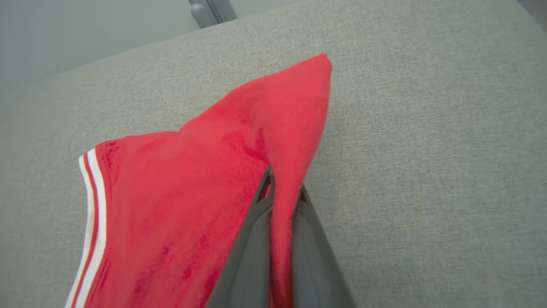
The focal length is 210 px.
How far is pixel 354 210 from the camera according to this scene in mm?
149

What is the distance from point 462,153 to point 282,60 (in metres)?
0.170

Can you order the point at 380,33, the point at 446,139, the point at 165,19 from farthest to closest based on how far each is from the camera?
the point at 165,19, the point at 380,33, the point at 446,139

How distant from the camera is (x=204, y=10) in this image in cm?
51.8

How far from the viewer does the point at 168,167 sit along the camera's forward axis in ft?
0.555

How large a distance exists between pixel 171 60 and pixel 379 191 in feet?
0.877

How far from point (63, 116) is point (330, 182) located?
1.113ft

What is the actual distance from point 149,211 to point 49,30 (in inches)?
28.26

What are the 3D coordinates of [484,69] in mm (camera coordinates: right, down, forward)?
(177, -70, 169)

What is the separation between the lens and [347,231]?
14.6 cm

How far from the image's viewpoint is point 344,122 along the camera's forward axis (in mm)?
174

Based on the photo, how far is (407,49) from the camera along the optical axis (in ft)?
0.619

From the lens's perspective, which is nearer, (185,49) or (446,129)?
(446,129)

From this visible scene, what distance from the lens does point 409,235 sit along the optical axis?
0.453ft

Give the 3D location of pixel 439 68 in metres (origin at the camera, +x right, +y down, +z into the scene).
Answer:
(0.142, -0.072, 0.176)

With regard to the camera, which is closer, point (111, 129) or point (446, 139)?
point (446, 139)

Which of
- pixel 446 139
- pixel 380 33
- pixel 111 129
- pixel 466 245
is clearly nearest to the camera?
pixel 466 245

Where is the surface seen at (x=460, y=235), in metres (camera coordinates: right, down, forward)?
(0.122, 0.055, 0.133)

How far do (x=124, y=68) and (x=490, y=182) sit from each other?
39.4 cm

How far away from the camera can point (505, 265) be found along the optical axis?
12.3cm

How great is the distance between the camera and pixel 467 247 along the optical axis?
0.130m

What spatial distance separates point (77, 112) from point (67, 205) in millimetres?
124

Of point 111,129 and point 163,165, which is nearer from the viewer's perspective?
point 163,165
